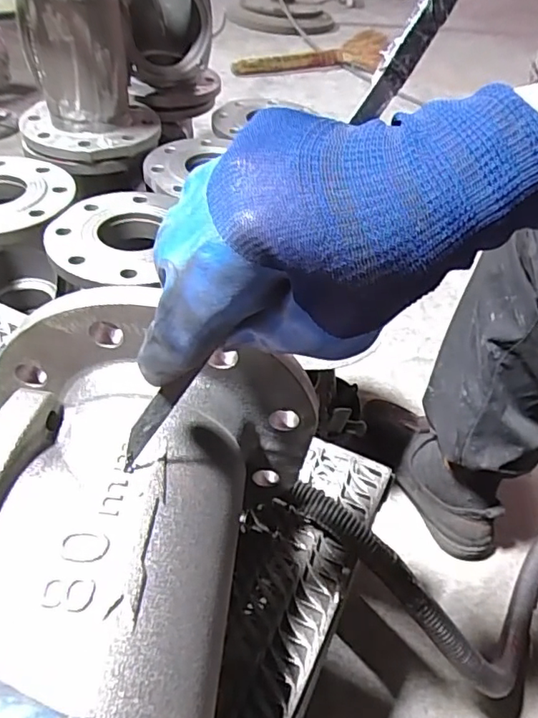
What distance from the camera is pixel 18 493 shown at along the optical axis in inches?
9.96

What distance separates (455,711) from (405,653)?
0.203 feet

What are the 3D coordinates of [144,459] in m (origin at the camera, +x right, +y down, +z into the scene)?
(-0.058, 0.047, 0.264)

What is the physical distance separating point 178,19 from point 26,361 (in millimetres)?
874

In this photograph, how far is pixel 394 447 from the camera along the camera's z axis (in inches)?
26.66

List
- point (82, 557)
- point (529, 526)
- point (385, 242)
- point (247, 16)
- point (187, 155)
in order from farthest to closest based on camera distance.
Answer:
point (247, 16) → point (187, 155) → point (529, 526) → point (82, 557) → point (385, 242)

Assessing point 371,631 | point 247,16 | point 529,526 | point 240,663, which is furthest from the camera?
point 247,16

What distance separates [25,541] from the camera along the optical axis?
0.235 meters

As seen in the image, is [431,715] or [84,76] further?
[84,76]

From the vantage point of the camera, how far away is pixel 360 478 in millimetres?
448

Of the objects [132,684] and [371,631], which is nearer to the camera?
[132,684]

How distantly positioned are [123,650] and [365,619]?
0.423 meters

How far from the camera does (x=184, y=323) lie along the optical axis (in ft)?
0.658

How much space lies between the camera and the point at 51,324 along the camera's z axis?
0.291 metres

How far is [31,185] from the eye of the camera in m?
0.703

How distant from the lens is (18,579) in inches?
8.79

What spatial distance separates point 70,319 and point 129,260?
0.328 meters

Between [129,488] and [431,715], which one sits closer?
[129,488]

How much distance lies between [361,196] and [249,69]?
5.990 ft

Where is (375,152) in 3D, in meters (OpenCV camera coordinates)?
(0.036, -0.070, 0.186)

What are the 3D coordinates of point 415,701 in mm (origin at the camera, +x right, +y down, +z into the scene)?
(136, 318, 524)

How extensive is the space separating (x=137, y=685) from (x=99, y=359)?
0.526 ft

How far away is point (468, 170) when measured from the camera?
182 millimetres
